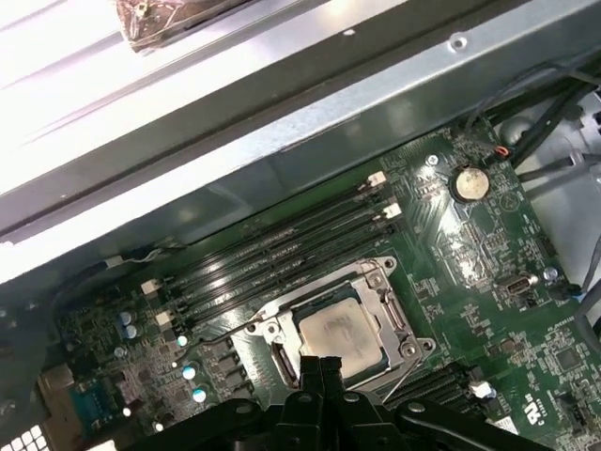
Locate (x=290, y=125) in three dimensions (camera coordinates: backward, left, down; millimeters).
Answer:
(-85, 2, -24)

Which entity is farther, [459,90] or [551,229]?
[551,229]

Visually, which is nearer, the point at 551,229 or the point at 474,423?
the point at 474,423

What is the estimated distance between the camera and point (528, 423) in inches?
8.90

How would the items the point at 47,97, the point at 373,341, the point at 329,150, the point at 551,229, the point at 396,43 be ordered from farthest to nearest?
the point at 47,97 → the point at 551,229 → the point at 373,341 → the point at 329,150 → the point at 396,43

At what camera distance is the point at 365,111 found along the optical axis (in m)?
0.09

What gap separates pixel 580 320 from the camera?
21.3 centimetres

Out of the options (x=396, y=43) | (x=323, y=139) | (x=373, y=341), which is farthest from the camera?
(x=373, y=341)

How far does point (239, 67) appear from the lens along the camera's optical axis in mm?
262

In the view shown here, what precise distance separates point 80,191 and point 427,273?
0.20 m

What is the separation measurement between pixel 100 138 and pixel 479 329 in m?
0.28

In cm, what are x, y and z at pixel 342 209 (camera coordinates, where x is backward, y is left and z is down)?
(-23.0, -2.7, -1.2)

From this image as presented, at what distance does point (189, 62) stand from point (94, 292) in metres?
0.17

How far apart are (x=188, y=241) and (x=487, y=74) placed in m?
0.18

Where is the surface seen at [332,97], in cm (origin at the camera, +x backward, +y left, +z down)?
(-8.5, -0.8, -3.0)

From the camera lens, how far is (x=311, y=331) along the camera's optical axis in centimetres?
22.3

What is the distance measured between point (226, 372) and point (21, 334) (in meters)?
0.11

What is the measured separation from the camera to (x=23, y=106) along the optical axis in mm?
266

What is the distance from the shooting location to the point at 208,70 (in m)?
0.26

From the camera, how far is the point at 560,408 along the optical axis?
22.6 centimetres

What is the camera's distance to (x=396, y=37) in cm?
8.4

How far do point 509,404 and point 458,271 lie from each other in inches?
3.44

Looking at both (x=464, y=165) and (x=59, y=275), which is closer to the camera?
(x=59, y=275)
